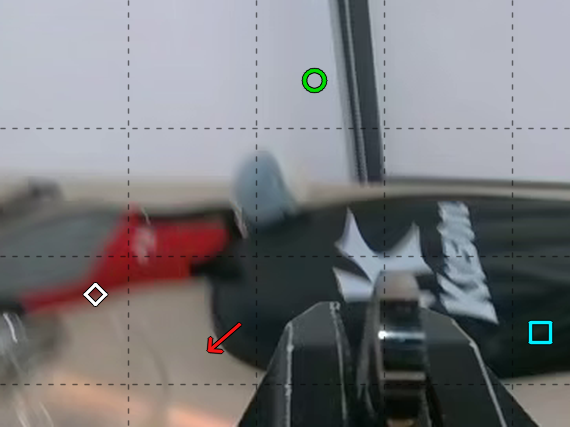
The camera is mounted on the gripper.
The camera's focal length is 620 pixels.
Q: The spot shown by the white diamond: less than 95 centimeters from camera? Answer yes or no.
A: Yes.
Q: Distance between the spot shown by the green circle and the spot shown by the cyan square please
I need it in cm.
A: 56.1 centimeters.
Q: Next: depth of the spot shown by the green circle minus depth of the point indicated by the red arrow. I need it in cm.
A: 40.5 centimeters.
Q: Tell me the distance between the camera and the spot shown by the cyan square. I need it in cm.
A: 34.3 centimeters.
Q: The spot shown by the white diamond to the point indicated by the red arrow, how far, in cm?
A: 13.8 centimeters.
